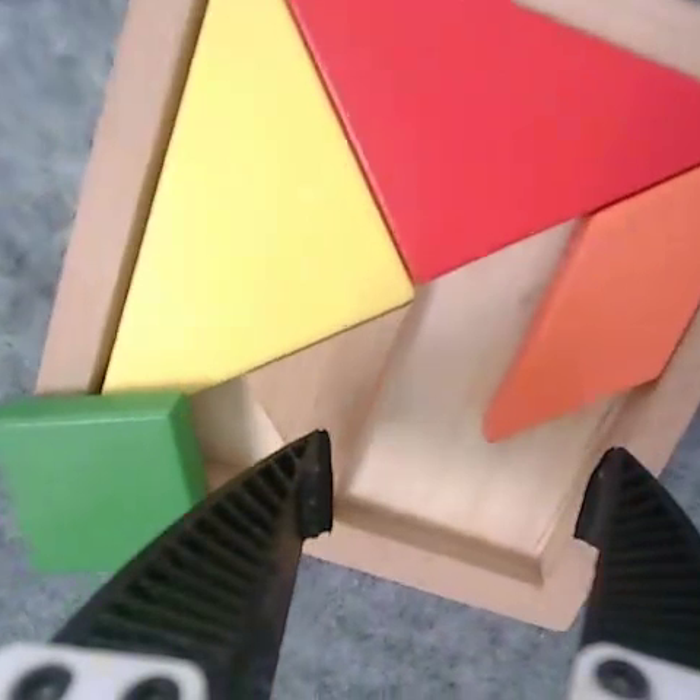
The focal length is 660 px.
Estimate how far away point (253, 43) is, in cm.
10.8
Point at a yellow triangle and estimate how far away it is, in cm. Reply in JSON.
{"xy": [255, 219], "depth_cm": 11.7}
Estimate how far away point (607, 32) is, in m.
0.11
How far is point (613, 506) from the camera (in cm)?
10.3
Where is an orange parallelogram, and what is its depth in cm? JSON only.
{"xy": [619, 299], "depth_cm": 12.2}
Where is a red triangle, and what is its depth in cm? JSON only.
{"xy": [516, 118], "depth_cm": 11.2}
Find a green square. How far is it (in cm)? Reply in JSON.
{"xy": [95, 473], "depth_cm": 12.0}
